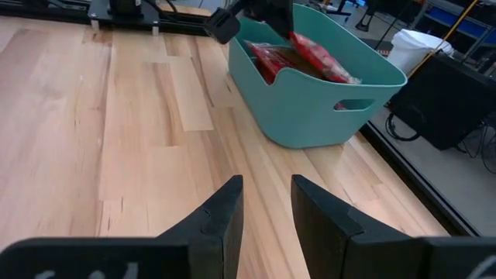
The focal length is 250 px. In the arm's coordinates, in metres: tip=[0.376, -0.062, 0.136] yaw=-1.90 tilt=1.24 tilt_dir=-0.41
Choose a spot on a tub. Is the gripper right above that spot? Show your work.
Tub: pixel (311, 108)
Spot straight below the gripper: below the picture
Gap right in the picture ≈ 0.080 m
Gap up in the picture ≈ 0.176 m
Picture right, in the arm's axes = (cos(yaw), sin(yaw)) = (cos(-1.90), sin(-1.90)) = (-0.323, -0.946)
Picture up, in the arm's axes = (-sin(yaw), cos(yaw)) = (0.946, -0.323)
Move = gap right × picture right + gap up × picture up = 0.080 × (-0.323, -0.946) + 0.176 × (0.946, -0.323) = (0.141, -0.133) m
New position = tip + move = (0.376, -0.062) + (0.141, -0.133) = (0.517, -0.195) m
Length of the move = √(0.141² + (-0.133)²) = 0.194 m
Lined up (within 0.02 m)? 0.194 ≥ 0.02, so no
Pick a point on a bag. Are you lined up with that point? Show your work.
Bag: pixel (322, 63)
Spot straight below the gripper: below the picture
Gap right in the picture ≈ 0.101 m
Gap up in the picture ≈ 0.252 m
Picture right, in the arm's axes = (cos(yaw), sin(yaw)) = (cos(-1.90), sin(-1.90)) = (-0.323, -0.946)
Picture up, in the arm's axes = (-sin(yaw), cos(yaw)) = (0.946, -0.323)
Move = gap right × picture right + gap up × picture up = 0.101 × (-0.323, -0.946) + 0.252 × (0.946, -0.323) = (0.206, -0.177) m
New position = tip + move = (0.376, -0.062) + (0.206, -0.177) = (0.582, -0.239) m
Length of the move = √(0.206² + (-0.177)²) = 0.272 m
Lined up (within 0.02 m)? 0.272 ≥ 0.02, so no
